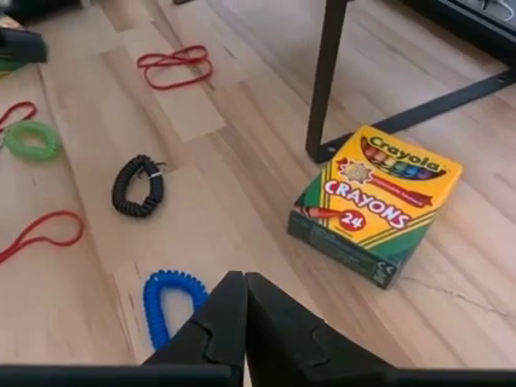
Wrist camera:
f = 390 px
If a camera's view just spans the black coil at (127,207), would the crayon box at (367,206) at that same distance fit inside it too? No.
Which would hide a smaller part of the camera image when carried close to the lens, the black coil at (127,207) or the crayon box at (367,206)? The black coil.
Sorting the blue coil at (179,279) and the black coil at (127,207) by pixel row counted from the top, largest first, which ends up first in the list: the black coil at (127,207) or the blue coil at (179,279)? The blue coil.
